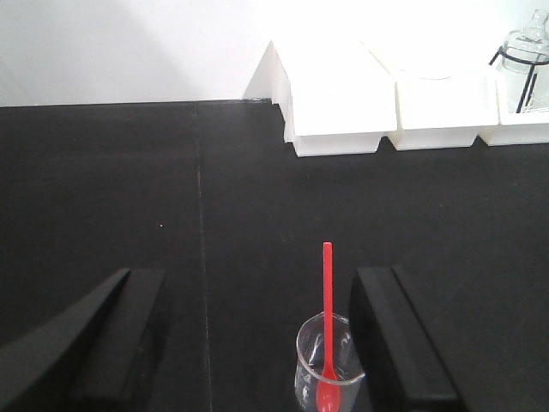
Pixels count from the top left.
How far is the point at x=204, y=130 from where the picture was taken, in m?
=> 0.711 metres
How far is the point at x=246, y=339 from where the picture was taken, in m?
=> 0.406 metres
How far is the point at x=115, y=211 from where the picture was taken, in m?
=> 0.543 metres
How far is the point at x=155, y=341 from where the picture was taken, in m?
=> 0.097 metres
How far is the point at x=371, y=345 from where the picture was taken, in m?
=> 0.096 metres
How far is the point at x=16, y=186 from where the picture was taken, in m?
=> 0.574 metres
